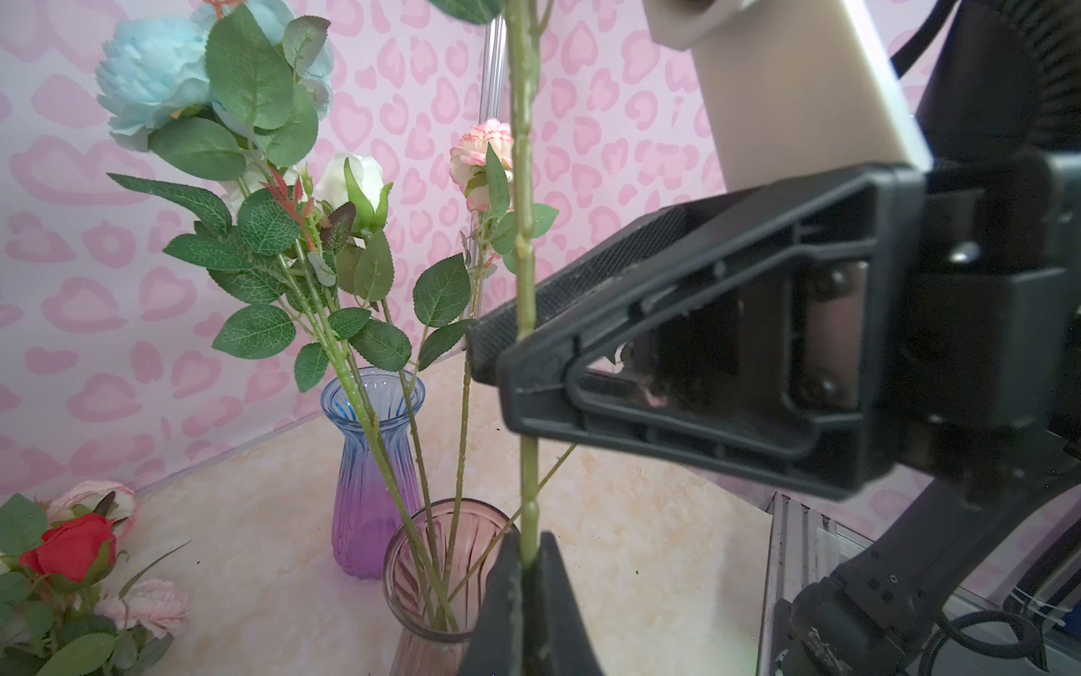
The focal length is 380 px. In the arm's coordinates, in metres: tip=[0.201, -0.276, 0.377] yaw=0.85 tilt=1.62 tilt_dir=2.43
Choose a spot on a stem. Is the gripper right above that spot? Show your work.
Stem: pixel (531, 522)
Where the gripper would land: (523, 556)
Error right in the picture: about 0.000 m
Error up in the picture: about -0.004 m
Picture right, in the arm's axes = (cos(yaw), sin(yaw)) = (cos(0.85), sin(0.85)) = (0.660, 0.751)
Picture up, in the arm's axes = (-sin(yaw), cos(yaw)) = (-0.751, 0.660)
Move = error right * picture right + error up * picture up = 0.000 * (0.660, 0.751) + (-0.004) * (-0.751, 0.660) = (0.003, -0.003) m
New position = tip + move = (0.201, -0.276) + (0.003, -0.003) = (0.204, -0.279) m
Distance to move = sqrt(0.003^2 + (-0.003)^2) = 0.004 m
Lined up (within 0.02 m)? 0.004 < 0.02, so yes
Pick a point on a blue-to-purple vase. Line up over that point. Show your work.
Blue-to-purple vase: pixel (366, 512)
Where the gripper would land: (523, 556)
Error right in the picture: about -0.132 m
Error up in the picture: about 0.240 m
Picture right, in the arm's axes = (cos(yaw), sin(yaw)) = (cos(0.85), sin(0.85)) = (0.660, 0.751)
Picture up, in the arm's axes = (-sin(yaw), cos(yaw)) = (-0.751, 0.660)
Move = error right * picture right + error up * picture up = -0.132 * (0.660, 0.751) + 0.240 * (-0.751, 0.660) = (-0.267, 0.059) m
New position = tip + move = (0.201, -0.276) + (-0.267, 0.059) = (-0.066, -0.217) m
Distance to move = sqrt((-0.267)^2 + 0.059^2) = 0.273 m
Already lined up (within 0.02 m)? 0.273 >= 0.02, so no
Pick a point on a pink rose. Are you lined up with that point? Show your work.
Pink rose: pixel (493, 132)
Where the gripper would land: (523, 556)
Error right in the picture: about -0.039 m
Error up in the picture: about 0.282 m
Picture right, in the arm's axes = (cos(yaw), sin(yaw)) = (cos(0.85), sin(0.85)) = (0.660, 0.751)
Picture up, in the arm's axes = (-sin(yaw), cos(yaw)) = (-0.751, 0.660)
Move = error right * picture right + error up * picture up = -0.039 * (0.660, 0.751) + 0.282 * (-0.751, 0.660) = (-0.238, 0.157) m
New position = tip + move = (0.201, -0.276) + (-0.238, 0.157) = (-0.037, -0.119) m
Distance to move = sqrt((-0.238)^2 + 0.157^2) = 0.285 m
Lined up (within 0.02 m)? 0.285 >= 0.02, so no
